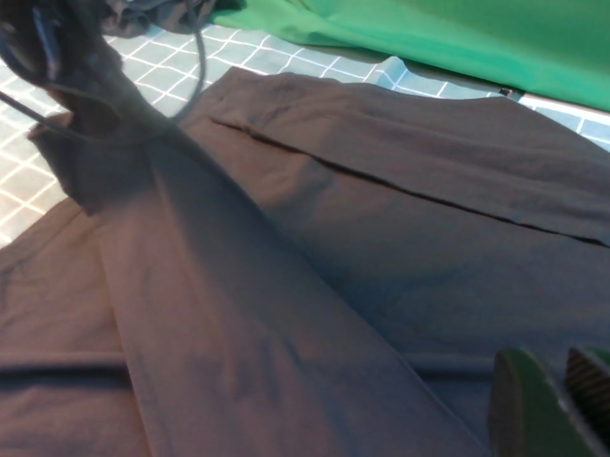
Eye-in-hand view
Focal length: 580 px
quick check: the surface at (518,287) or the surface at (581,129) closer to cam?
That would be the surface at (518,287).
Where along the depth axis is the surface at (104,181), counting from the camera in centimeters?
It's roughly 50.4 cm from the lens.
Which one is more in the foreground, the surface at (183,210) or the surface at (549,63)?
Pretty sure it's the surface at (183,210).
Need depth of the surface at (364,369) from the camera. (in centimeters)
The depth is 39.4 cm.
